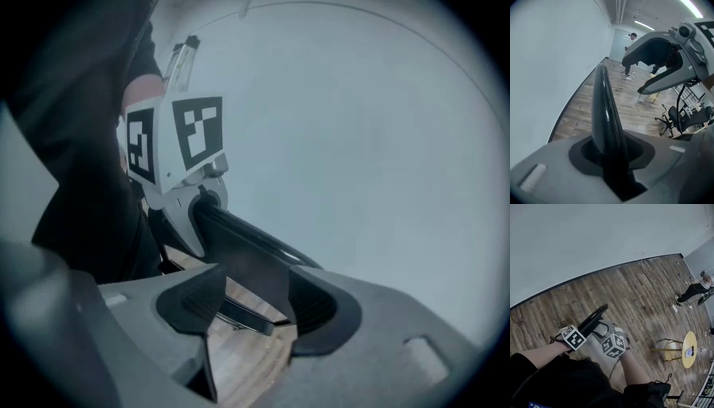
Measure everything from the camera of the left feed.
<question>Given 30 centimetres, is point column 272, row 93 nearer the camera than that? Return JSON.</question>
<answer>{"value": false}</answer>
